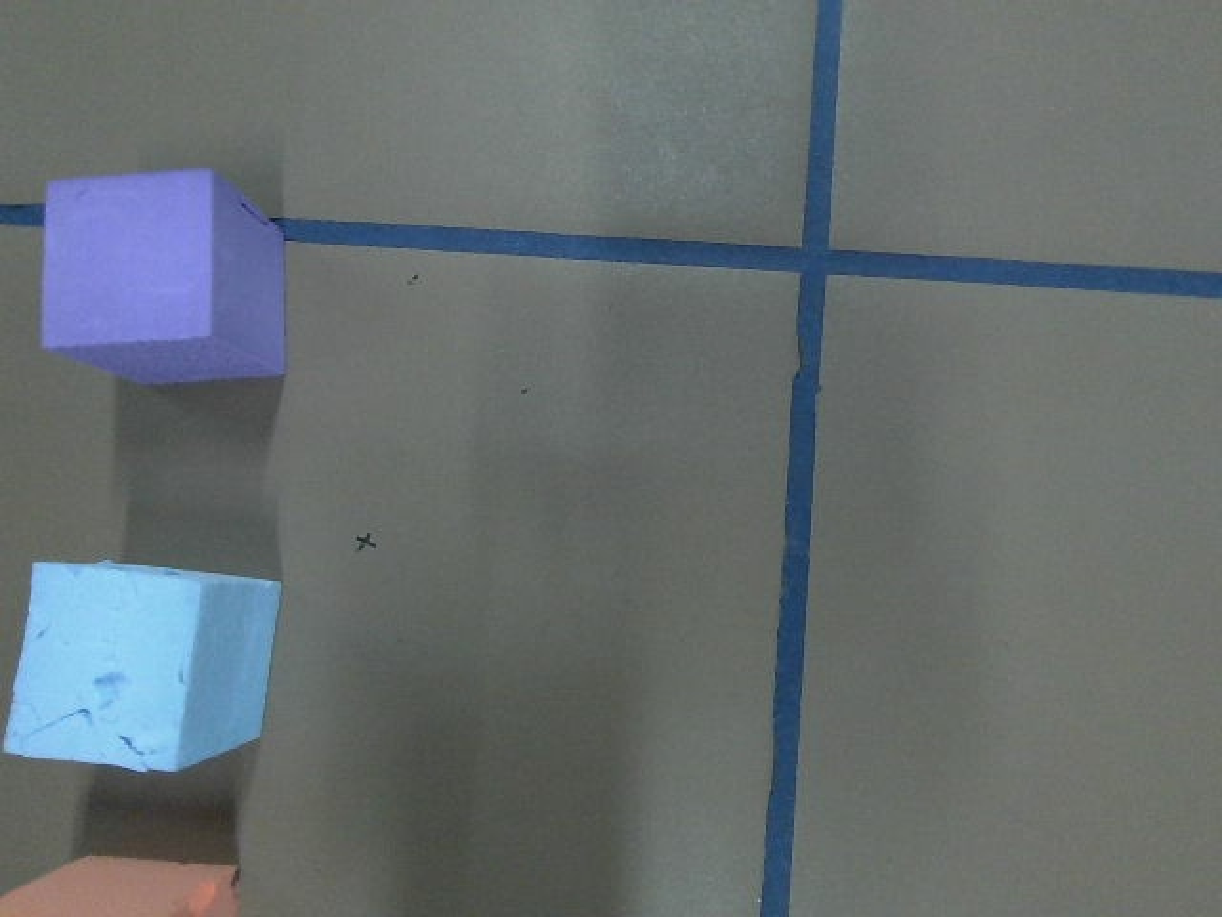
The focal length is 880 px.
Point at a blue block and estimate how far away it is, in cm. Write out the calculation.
Pixel: (146, 660)
Edges: (129, 768), (154, 567)
Apparent span = √((154 − 129)² + (768 − 567)²) = 203 px
Physical span ≈ 6.4 cm
Depth = focal length × physical span ÷ apparent span = 880 × 6.4 ÷ 203 = 27.7 cm
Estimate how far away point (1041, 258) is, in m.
0.34
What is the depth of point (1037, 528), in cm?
33.2
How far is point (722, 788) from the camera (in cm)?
32.6
